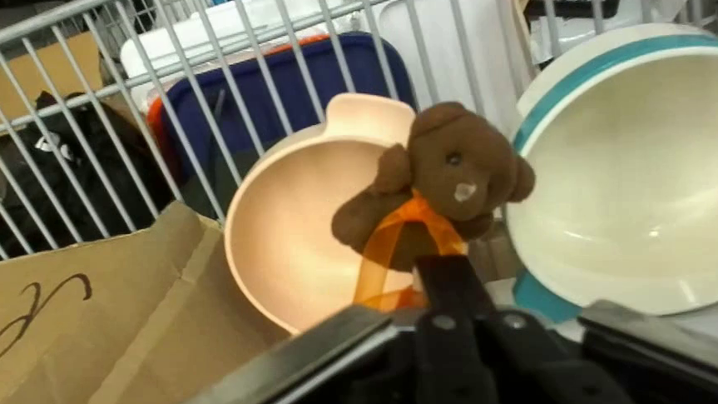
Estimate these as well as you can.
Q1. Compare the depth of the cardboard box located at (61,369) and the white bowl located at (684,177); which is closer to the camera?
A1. the cardboard box

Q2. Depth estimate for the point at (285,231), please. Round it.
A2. 33 centimeters

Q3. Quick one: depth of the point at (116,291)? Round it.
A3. 28 centimeters

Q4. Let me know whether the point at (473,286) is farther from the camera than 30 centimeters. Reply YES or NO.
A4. NO

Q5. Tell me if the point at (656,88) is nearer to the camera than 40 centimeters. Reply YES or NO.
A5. YES

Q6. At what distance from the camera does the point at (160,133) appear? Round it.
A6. 74 centimeters

